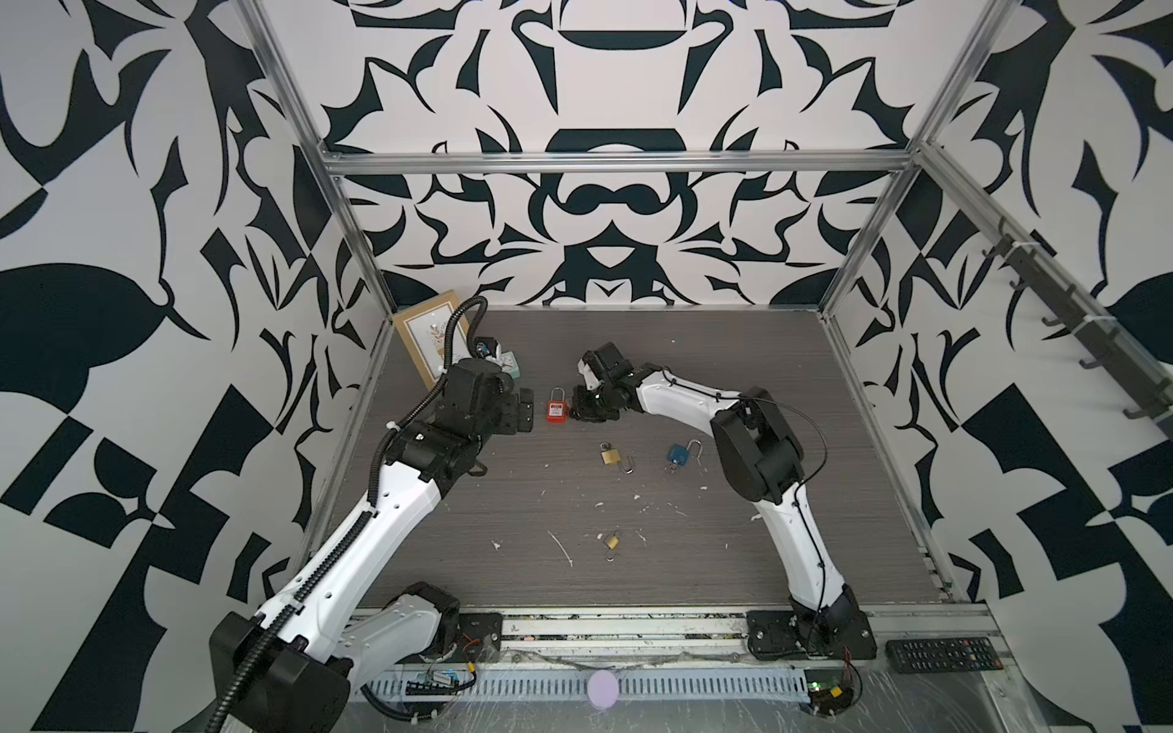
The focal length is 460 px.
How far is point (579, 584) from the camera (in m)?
0.814
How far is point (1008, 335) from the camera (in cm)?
75.1
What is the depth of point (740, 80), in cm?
85.6
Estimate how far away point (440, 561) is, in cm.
83.7
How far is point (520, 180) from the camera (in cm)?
100.2
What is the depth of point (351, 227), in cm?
105.5
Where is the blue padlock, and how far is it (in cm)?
(679, 454), 96.4 cm
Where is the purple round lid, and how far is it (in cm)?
(603, 689), 63.7 cm
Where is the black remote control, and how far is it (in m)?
(971, 653), 0.733 m
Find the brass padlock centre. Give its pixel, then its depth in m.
(610, 457), 0.962 m
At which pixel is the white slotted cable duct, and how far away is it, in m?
(490, 685), 0.717 m
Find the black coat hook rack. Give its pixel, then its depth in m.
(1115, 352), 0.564 m
